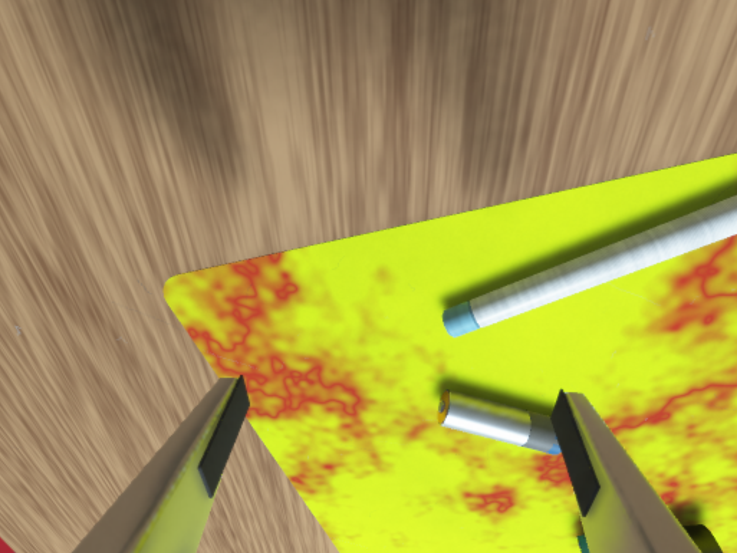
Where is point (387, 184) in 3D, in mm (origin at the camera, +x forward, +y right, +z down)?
(127, 6, -28)

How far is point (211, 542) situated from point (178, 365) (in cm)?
15.6

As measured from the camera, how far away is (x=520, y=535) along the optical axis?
0.230 m

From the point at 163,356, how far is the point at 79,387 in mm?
50

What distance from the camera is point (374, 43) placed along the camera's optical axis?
0.107m

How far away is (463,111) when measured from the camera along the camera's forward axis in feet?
0.371

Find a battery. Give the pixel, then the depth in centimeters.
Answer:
[497,421], 16.2 centimeters

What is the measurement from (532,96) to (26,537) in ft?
1.280

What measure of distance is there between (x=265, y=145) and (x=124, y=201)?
5.3 cm

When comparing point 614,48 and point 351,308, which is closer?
point 614,48

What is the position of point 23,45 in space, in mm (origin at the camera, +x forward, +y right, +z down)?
(118, -92, -62)

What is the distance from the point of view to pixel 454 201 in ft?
0.419

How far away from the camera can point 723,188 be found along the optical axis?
4.53 inches

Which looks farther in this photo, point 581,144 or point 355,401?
point 355,401

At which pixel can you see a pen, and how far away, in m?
[624,257], 0.121 m

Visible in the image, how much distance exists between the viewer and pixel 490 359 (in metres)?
0.161

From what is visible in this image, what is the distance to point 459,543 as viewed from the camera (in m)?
0.242

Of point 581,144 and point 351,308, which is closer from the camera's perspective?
point 581,144

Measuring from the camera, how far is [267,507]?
241mm
